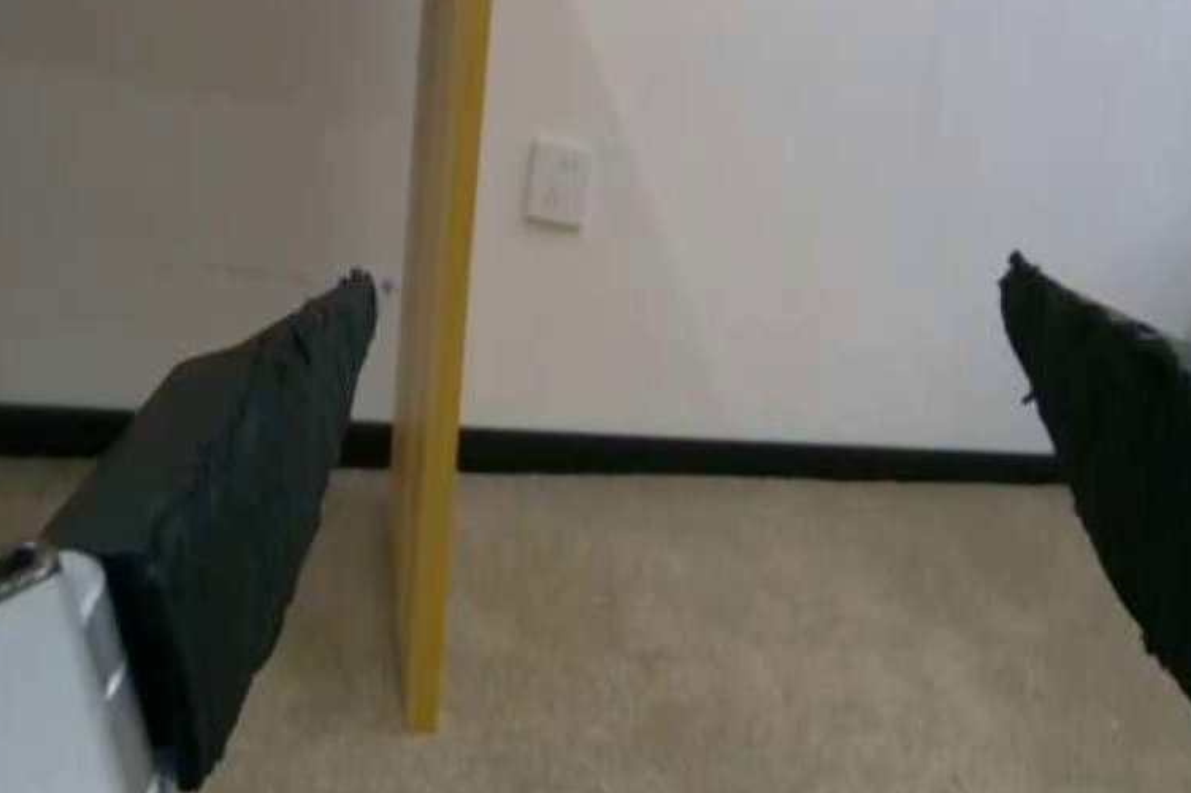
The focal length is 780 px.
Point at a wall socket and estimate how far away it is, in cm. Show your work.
Pixel: (559, 160)
Endpoints: (528, 178), (586, 187)
Apparent size = √((586 - 528)² + (187 - 178)²) = 59 px
Actual size ≈ 8.4 cm
Depth = focal length · actual size / apparent size = 780 · 8.4 / 59 = 111.1 cm
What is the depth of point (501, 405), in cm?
114.5
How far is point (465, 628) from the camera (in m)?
0.815
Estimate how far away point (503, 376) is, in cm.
113.9
